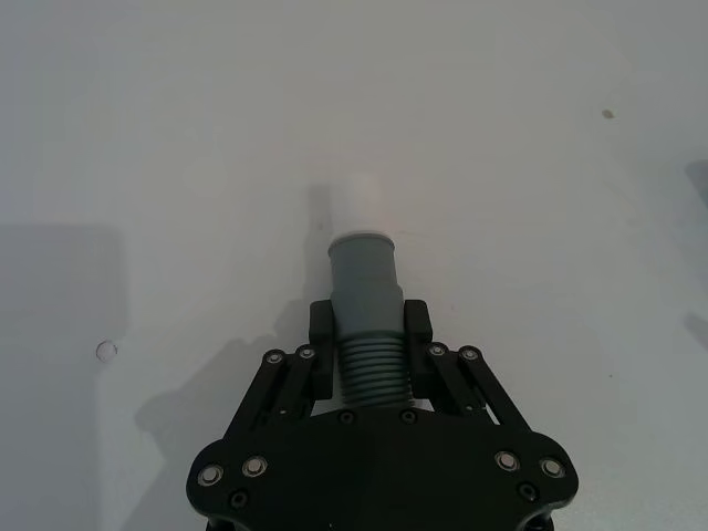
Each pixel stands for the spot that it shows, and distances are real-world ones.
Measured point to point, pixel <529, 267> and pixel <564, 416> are 6.5 cm apart.
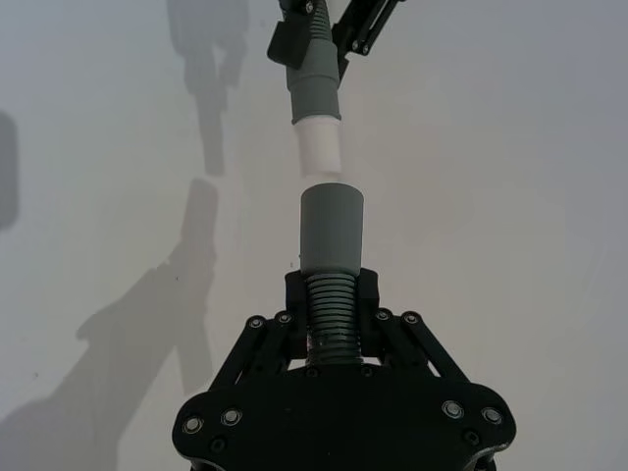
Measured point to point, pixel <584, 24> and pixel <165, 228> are 53.8 cm apart.
